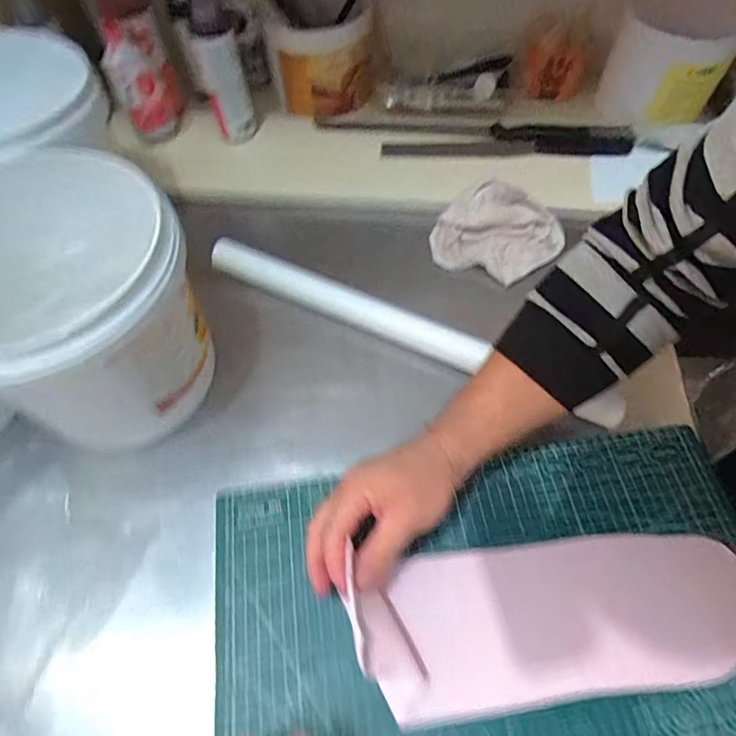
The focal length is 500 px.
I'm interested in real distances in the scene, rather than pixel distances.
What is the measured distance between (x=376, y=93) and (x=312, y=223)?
0.811 ft

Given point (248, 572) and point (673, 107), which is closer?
point (248, 572)

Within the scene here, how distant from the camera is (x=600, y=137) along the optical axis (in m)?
0.67

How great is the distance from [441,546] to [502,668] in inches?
3.81

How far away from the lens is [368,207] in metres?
0.65

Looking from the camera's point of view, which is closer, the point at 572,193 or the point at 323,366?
the point at 323,366

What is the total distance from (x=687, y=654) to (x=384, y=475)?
26.6cm

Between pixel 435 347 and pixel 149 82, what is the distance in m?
0.48

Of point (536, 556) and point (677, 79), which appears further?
point (677, 79)

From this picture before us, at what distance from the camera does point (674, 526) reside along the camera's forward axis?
427 mm

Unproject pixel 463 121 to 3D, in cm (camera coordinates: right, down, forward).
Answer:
(13.2, -34.0, 69.1)

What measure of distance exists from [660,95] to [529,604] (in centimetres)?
62.8

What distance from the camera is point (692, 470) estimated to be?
1.483ft

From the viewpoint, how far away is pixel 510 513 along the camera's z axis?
0.44 meters

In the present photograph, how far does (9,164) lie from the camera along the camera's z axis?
38.7 cm

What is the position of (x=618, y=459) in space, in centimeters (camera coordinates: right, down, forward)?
(23.0, 8.4, 46.0)

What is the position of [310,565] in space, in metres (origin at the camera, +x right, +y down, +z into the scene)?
(-0.043, 0.149, 0.377)

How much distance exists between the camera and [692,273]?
31.6 centimetres

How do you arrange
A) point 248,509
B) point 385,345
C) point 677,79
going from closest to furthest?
point 248,509 → point 385,345 → point 677,79

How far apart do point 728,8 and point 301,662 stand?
0.80m

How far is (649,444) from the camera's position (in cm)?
46.5

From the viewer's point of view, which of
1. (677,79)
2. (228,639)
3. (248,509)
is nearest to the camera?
(228,639)

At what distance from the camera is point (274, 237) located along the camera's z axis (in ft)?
2.18
